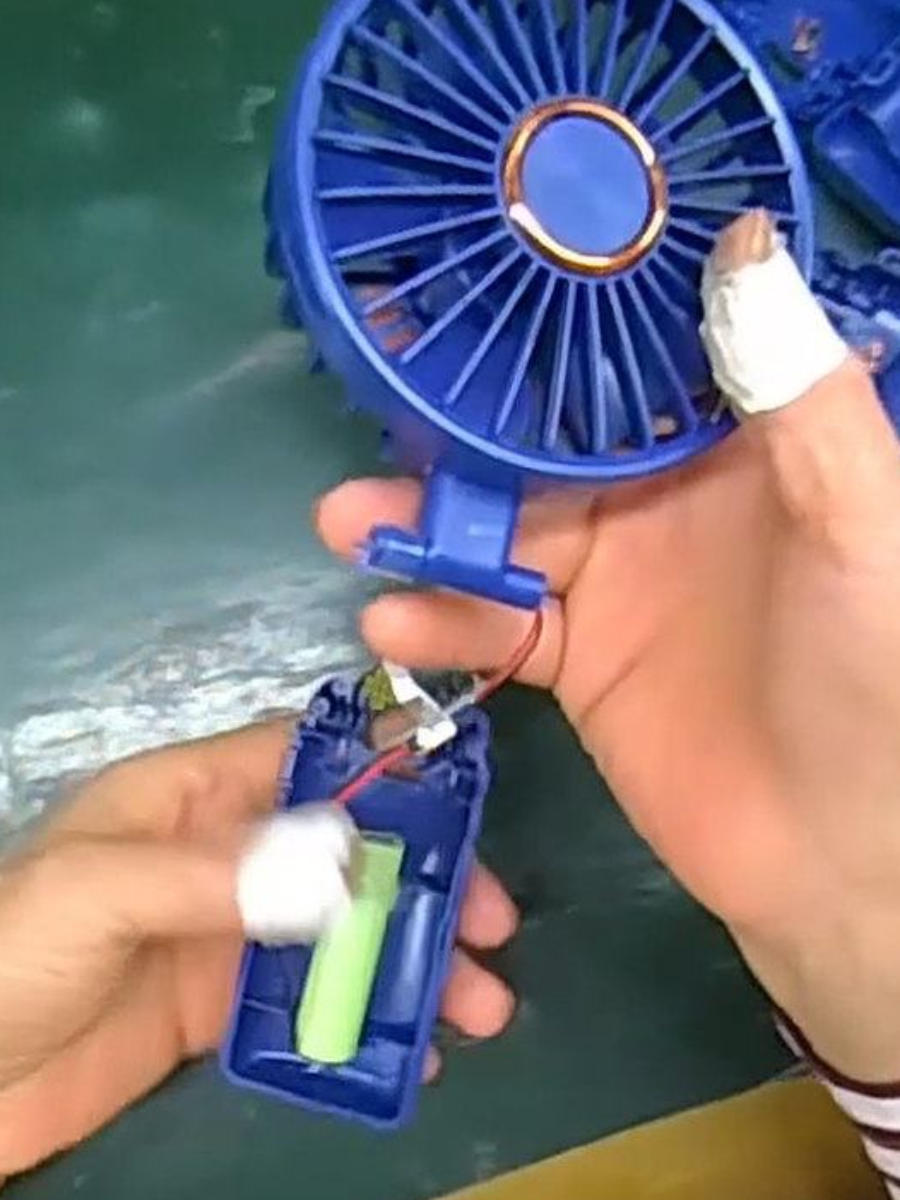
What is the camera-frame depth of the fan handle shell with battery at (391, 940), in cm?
28.6
